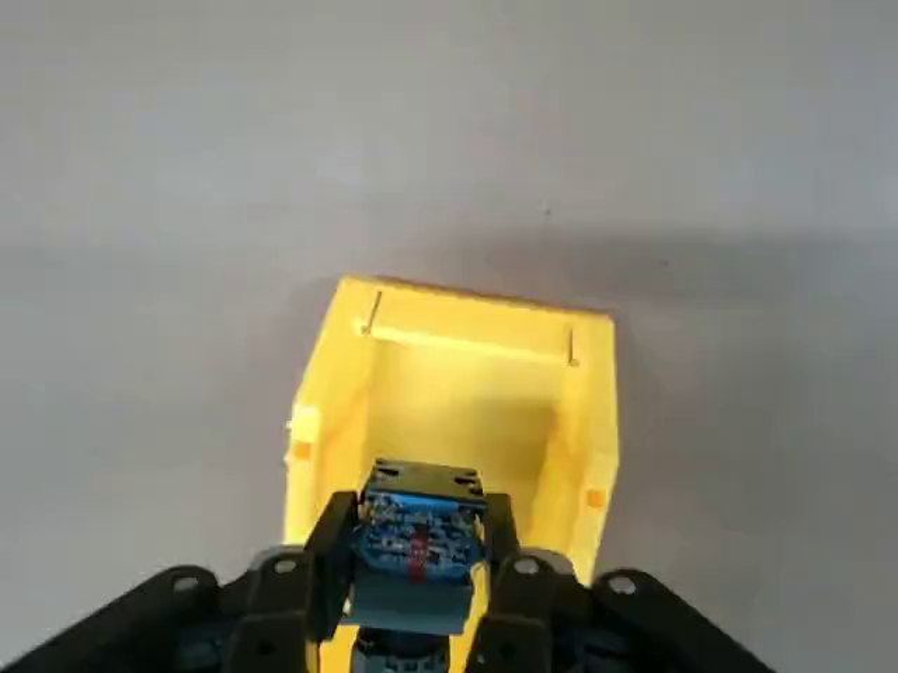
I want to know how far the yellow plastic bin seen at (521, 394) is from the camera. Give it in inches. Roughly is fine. Somewhere near 9 inches.
